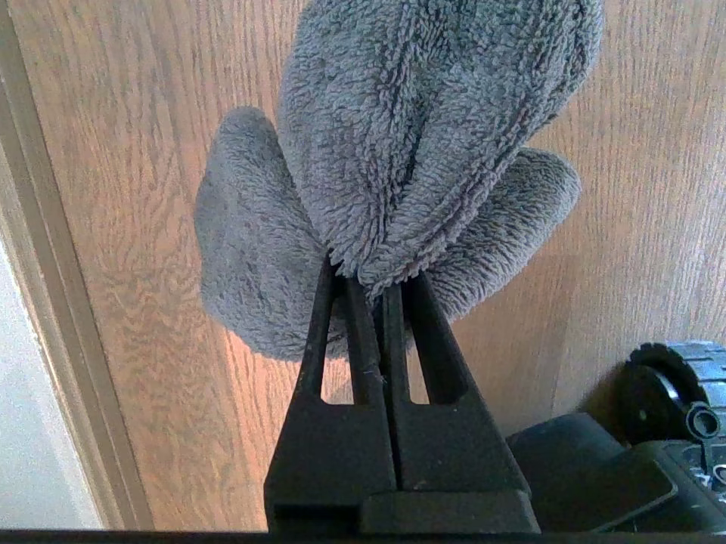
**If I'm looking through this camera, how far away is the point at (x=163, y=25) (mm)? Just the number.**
392

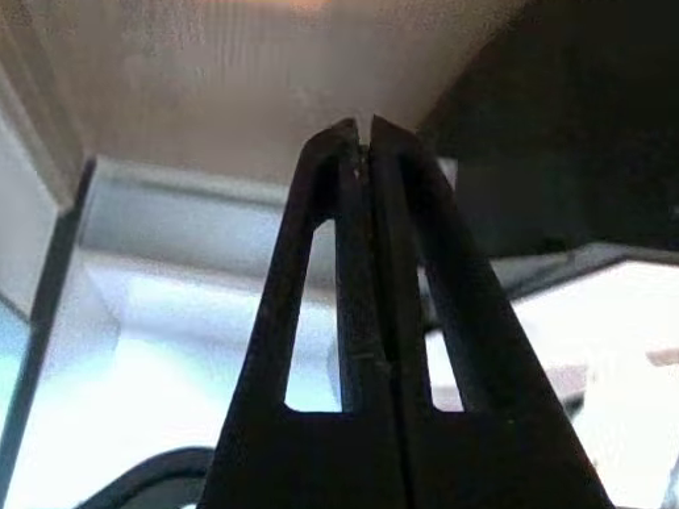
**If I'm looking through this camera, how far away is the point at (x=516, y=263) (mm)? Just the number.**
435

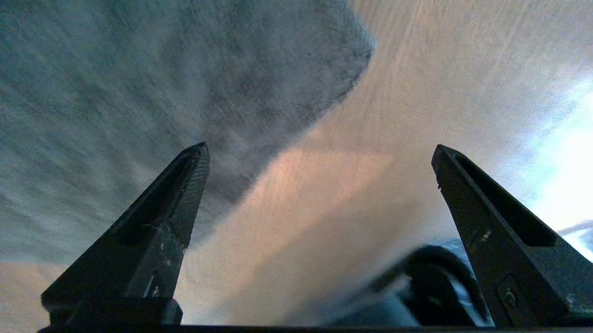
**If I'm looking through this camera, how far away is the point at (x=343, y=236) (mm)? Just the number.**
339

